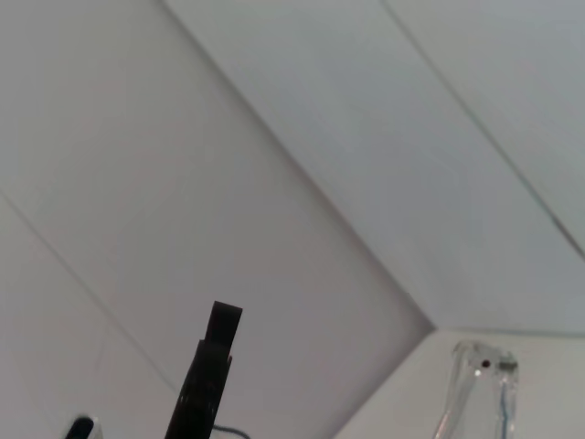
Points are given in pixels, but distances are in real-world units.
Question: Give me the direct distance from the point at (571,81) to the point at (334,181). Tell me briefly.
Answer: That's roughly 15.7 inches.

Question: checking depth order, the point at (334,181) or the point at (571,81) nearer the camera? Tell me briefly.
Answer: It looks like the point at (571,81) is nearer.

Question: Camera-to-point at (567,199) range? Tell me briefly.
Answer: Close to 20.2 inches.

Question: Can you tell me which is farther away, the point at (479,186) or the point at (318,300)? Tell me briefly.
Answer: The point at (318,300) is farther.

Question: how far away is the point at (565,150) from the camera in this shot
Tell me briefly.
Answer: 18.8 inches, roughly.

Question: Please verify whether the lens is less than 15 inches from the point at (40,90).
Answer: No

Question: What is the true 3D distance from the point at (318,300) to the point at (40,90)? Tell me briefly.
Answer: approx 19.0 inches

